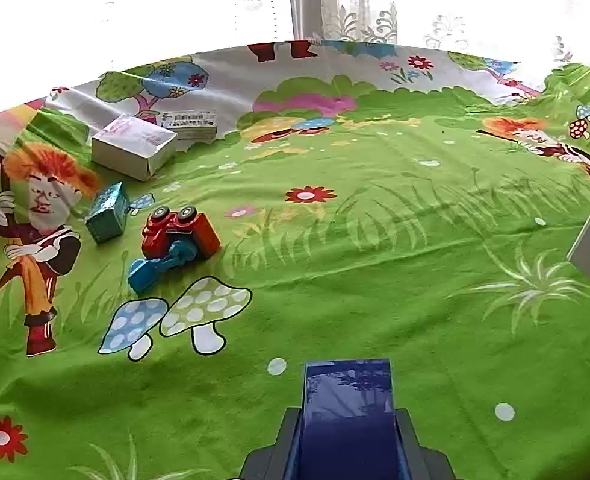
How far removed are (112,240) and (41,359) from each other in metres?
0.132

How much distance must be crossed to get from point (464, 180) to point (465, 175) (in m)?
0.014

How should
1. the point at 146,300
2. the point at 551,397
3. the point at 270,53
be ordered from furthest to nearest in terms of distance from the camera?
1. the point at 270,53
2. the point at 146,300
3. the point at 551,397

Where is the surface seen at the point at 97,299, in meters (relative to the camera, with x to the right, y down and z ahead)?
(-0.147, 0.036, 0.244)

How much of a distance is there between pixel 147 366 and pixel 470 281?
0.626 feet

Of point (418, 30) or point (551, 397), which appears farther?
point (418, 30)

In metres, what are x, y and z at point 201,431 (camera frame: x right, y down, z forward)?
(-0.046, 0.085, 0.151)

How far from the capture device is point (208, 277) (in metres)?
0.239

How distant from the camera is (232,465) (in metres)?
0.136

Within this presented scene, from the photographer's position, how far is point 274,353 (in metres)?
0.178

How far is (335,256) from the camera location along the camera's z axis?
0.778 ft

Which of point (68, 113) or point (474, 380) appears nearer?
point (474, 380)

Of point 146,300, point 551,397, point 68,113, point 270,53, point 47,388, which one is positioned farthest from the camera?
point 270,53

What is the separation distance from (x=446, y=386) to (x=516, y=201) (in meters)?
0.196

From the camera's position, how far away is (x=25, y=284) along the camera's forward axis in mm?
244

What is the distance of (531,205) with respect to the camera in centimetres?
26.7

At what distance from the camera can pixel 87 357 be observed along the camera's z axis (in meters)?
0.190

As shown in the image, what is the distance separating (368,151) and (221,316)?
0.250m

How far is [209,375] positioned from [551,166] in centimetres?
39.2

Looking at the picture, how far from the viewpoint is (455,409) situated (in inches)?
5.58

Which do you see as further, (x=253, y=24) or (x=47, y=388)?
(x=253, y=24)

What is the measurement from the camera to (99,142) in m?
0.387

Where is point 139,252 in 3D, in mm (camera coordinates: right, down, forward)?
(-125, 6, 282)
